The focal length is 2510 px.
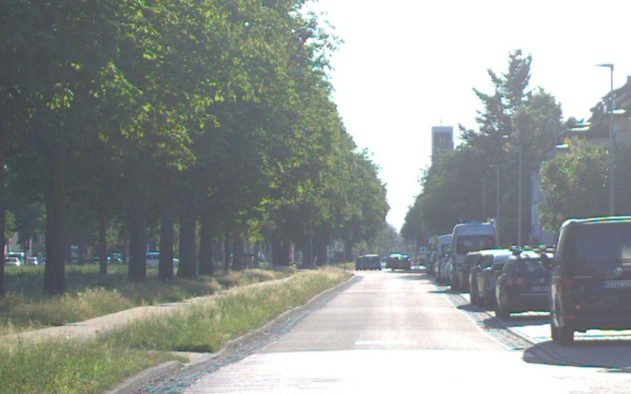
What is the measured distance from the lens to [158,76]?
163ft

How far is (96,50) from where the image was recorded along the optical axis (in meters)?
41.8

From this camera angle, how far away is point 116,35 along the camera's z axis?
139ft

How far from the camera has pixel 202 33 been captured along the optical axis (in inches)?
2029

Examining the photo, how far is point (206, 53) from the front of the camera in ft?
170

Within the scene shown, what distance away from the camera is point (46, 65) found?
143ft

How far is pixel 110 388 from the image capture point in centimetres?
2330

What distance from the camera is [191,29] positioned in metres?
50.5

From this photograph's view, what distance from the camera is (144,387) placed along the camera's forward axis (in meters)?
24.6
